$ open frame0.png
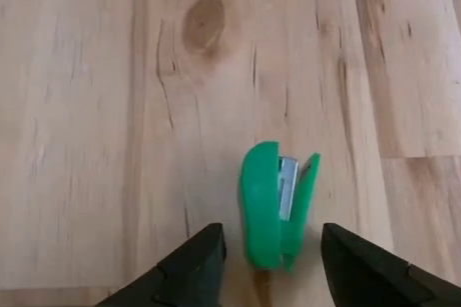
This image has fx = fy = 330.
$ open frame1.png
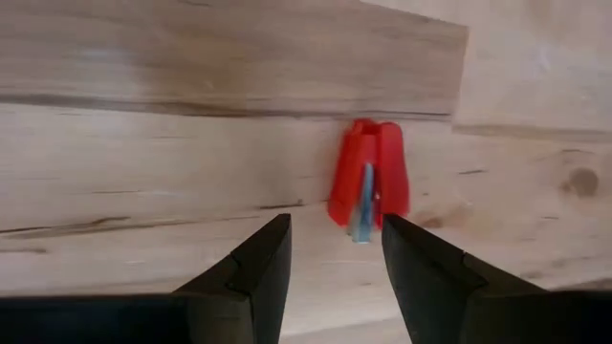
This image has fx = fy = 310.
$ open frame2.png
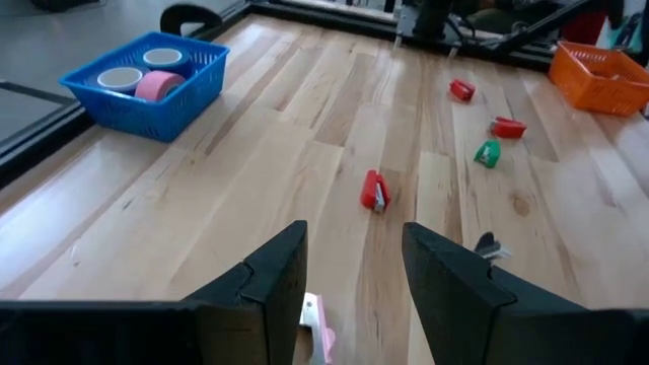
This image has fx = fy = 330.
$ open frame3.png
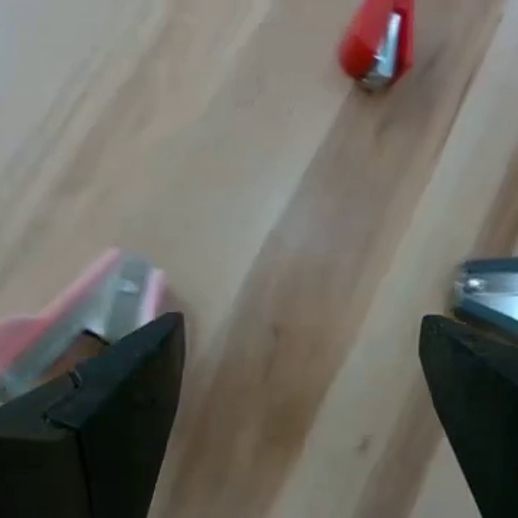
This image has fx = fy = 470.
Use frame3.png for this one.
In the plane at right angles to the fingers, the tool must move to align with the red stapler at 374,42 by 32mm to the right and 75mm up.
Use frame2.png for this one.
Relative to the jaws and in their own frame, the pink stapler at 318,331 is 15mm to the left, 108mm down and 73mm forward.
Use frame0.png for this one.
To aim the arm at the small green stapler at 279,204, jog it 0mm to the right and 13mm up.
